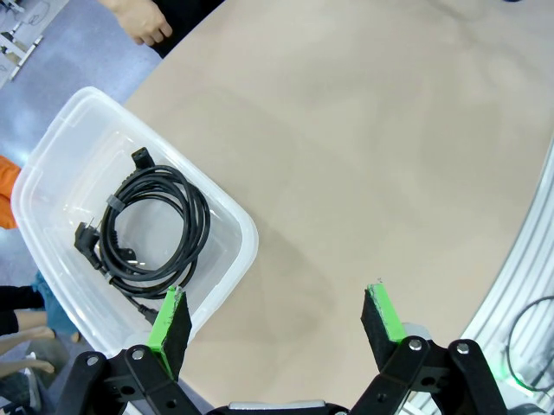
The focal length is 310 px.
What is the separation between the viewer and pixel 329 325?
0.348 metres

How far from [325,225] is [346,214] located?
0.095 ft

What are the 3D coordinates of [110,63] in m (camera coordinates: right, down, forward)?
(-1.079, -0.971, 1.678)

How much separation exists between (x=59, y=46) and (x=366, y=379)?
114.41 inches

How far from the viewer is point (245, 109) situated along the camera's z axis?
42.1 cm

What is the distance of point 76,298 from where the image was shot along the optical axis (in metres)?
0.291

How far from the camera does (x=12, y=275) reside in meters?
1.529

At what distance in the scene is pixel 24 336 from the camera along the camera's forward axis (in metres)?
1.085

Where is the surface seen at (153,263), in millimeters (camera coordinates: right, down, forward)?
(-159, 66, 382)

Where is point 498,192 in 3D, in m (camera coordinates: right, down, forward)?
(0.294, -0.027, 0.343)

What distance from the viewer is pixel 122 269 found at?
344 mm

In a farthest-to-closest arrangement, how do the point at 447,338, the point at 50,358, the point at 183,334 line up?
the point at 50,358 → the point at 447,338 → the point at 183,334

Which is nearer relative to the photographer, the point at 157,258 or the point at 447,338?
the point at 447,338

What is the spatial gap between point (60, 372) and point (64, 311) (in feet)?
1.446

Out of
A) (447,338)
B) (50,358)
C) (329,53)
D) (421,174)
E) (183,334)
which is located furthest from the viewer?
(50,358)

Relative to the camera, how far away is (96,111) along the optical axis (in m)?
0.367

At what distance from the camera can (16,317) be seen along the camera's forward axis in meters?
1.012

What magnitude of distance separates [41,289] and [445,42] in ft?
6.003

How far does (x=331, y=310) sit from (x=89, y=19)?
275.1 centimetres

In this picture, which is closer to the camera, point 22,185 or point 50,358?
point 22,185

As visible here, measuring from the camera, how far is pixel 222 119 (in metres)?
0.424

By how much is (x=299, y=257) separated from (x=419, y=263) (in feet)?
0.479

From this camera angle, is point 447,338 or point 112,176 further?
point 112,176
